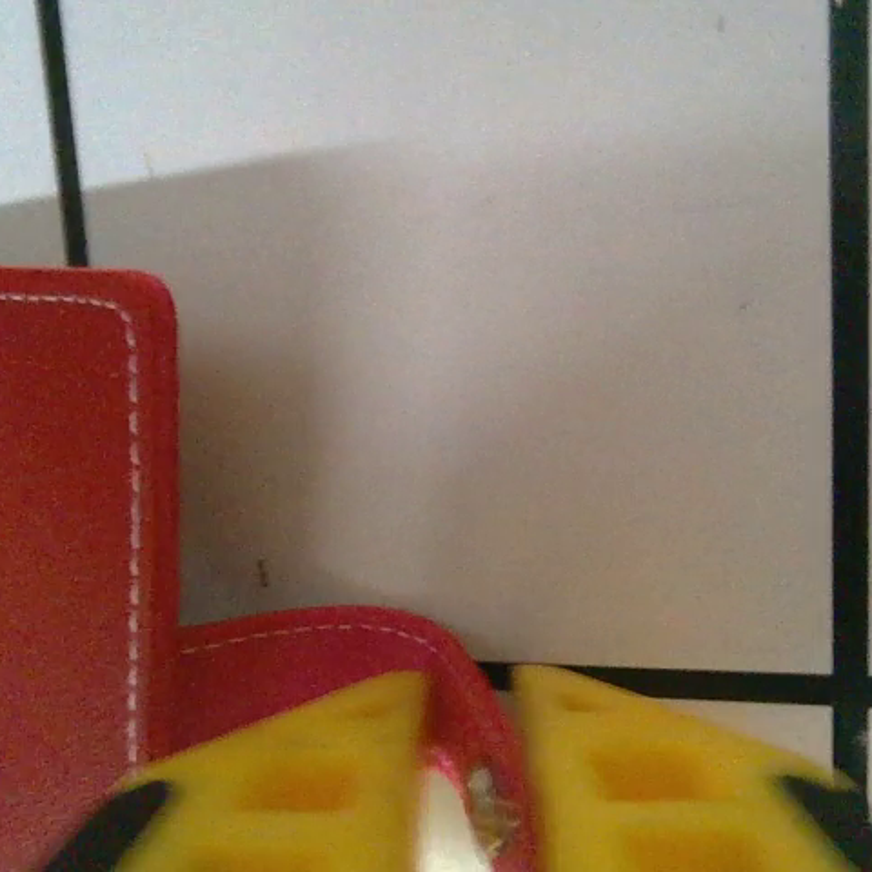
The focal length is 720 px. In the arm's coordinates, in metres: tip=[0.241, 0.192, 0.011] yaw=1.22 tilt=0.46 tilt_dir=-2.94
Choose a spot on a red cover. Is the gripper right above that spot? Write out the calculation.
Red cover: at (26, 382)
Where the gripper would land: (471, 708)
Offset right in the picture ~ -0.046 m
Offset up in the picture ~ 0.043 m
Picture right, in the arm's axes = (cos(yaw), sin(yaw)) = (cos(1.22), sin(1.22)) = (0.344, 0.939)
Picture up, in the arm's axes = (-sin(yaw), cos(yaw)) = (-0.939, 0.344)
Move = offset right * picture right + offset up * picture up = -0.046 * (0.344, 0.939) + 0.043 * (-0.939, 0.344) = (-0.056, -0.028) m
Target = tip + move = (0.241, 0.192) + (-0.056, -0.028) = (0.185, 0.164) m
Length of the move = sqrt((-0.056)**2 + (-0.028)**2) = 0.063 m
Lined up (within 0.02 m)? 0.063 >= 0.02, so no
